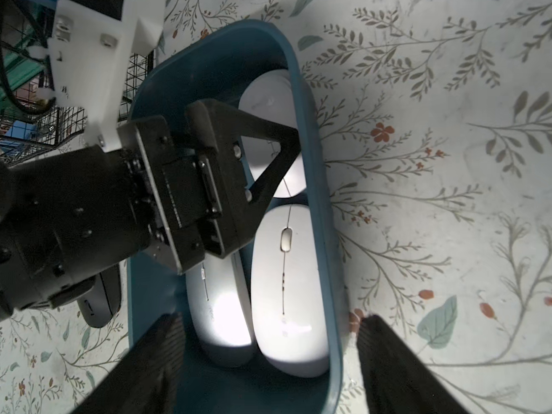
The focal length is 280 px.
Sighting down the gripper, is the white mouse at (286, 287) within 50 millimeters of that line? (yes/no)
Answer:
no
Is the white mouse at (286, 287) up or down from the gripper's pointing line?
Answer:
down
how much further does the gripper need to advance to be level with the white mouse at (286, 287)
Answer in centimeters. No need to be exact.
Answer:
8
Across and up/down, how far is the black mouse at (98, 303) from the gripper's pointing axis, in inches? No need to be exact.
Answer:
8 left / 7 down
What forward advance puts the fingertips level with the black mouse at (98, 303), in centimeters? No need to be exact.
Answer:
15
